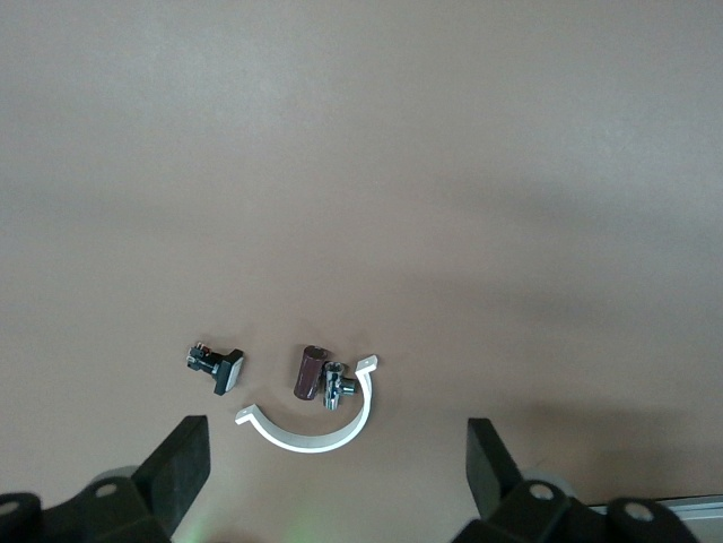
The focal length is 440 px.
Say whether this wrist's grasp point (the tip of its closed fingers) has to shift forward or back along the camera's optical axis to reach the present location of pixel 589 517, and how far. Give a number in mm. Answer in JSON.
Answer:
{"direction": "back", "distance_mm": 62}

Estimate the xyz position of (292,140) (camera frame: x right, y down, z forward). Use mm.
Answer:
(-78, -144, 465)

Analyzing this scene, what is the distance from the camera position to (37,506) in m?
0.10

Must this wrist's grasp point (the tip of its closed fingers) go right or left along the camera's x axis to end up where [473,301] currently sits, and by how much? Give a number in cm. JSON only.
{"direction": "right", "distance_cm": 13.8}

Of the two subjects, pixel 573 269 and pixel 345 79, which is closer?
pixel 345 79

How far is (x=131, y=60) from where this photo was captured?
44.7cm

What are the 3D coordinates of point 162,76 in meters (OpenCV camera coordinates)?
(-0.210, -0.207, 0.450)

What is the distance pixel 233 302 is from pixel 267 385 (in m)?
0.12

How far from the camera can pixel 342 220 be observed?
489mm

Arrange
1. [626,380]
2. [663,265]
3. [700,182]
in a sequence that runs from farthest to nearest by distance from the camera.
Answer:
[626,380] → [663,265] → [700,182]

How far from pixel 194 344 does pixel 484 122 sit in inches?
16.77

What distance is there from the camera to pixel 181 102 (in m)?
0.46

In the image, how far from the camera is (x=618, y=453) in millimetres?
571

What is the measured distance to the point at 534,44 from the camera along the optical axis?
1.397 feet

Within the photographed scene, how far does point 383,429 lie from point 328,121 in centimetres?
38.6

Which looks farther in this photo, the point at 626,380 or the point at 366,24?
the point at 626,380

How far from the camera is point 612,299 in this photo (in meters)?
0.51

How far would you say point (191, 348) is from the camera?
0.54 meters

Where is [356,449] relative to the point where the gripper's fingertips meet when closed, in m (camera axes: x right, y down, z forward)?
(-0.001, 0.170, 0.422)

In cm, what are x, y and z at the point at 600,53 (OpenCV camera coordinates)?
(23.1, -21.8, 42.6)

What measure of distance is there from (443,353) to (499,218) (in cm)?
17.5

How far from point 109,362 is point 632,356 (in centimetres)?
65.5

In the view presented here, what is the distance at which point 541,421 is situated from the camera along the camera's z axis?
1.838 feet

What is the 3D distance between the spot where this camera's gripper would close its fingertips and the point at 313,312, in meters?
0.37

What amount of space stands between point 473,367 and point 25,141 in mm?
573

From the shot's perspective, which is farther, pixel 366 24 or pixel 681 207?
pixel 681 207

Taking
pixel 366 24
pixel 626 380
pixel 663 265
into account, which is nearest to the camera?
pixel 366 24
